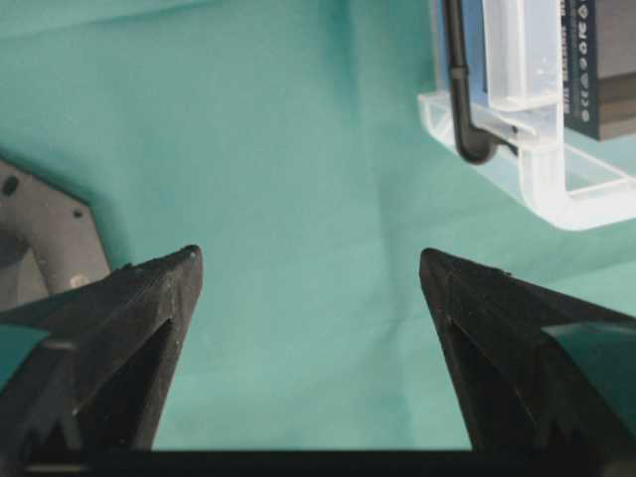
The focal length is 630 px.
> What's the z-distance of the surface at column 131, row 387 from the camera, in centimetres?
Depth: 13.2 cm.
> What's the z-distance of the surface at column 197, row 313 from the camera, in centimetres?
Depth: 45.6 cm.
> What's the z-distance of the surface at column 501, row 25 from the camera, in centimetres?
Depth: 24.5 cm.
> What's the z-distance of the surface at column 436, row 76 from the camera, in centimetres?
Depth: 42.1 cm.
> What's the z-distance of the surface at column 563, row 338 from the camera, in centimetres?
Depth: 9.8 cm.
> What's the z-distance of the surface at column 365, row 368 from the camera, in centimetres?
Depth: 49.9 cm.
